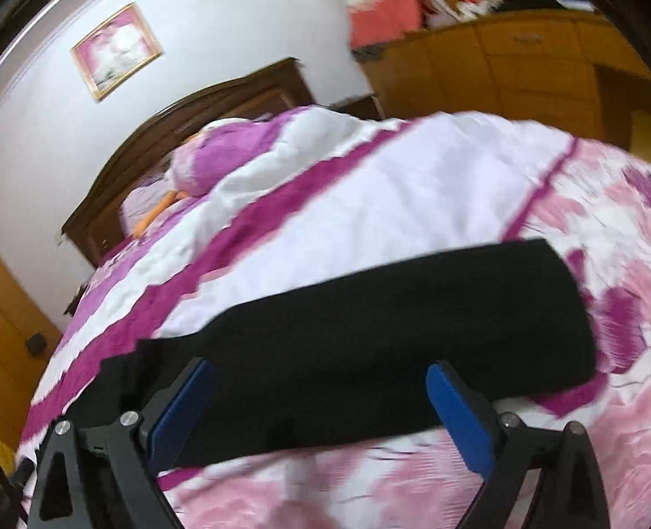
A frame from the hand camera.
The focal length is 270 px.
Which is the more faraway one, the surface at (150, 421) or the surface at (340, 278)? surface at (340, 278)
Which is the more faraway one, the surface at (396, 406) or the surface at (184, 88)? surface at (184, 88)
Which is the more faraway one, the surface at (419, 151) or the surface at (468, 398)? surface at (419, 151)
The surface at (169, 410) — depth, in metres? Just the number. 0.067
What's the as-the-crow-flies distance from the surface at (396, 406) to the surface at (468, 398), in metres? Just the number. 0.055
